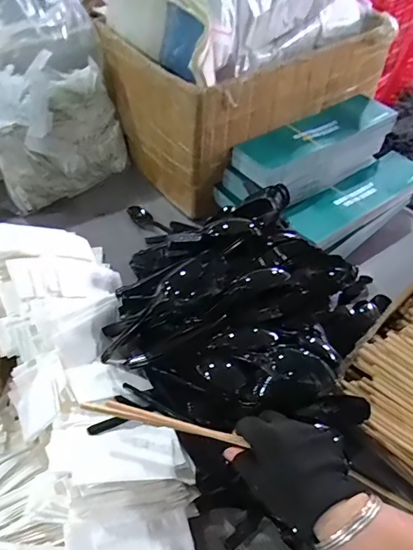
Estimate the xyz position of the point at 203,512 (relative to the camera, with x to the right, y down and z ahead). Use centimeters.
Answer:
(-0.3, 26.2, 44.5)

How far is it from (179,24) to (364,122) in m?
0.34

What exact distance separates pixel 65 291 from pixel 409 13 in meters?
1.80

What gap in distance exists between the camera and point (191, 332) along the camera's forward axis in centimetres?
46.4

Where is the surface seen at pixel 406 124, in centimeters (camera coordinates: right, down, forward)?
(63.9, -46.2, 158.9)

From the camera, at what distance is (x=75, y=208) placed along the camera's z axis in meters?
0.82

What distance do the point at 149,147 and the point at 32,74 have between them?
207 mm

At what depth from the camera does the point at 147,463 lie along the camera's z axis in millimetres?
397

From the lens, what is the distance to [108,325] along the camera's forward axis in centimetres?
51.3

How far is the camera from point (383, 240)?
2.645 ft

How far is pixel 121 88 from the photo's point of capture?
31.17 inches

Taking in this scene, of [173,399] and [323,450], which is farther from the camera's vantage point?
[173,399]

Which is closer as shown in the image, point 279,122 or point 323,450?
point 323,450

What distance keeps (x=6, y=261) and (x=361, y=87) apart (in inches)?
26.75

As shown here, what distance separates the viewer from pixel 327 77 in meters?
0.78

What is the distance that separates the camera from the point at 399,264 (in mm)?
801

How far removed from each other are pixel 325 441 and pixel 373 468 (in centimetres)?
14.7

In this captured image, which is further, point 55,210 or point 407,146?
point 407,146

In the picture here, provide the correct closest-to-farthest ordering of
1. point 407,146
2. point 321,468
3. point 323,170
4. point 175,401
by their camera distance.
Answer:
point 321,468 < point 175,401 < point 323,170 < point 407,146

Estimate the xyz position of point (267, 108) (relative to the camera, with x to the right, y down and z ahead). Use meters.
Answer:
(0.087, -0.242, 0.730)

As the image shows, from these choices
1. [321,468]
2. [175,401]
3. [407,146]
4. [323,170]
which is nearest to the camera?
[321,468]

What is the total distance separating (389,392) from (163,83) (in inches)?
20.39

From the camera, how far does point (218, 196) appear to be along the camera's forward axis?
2.509ft
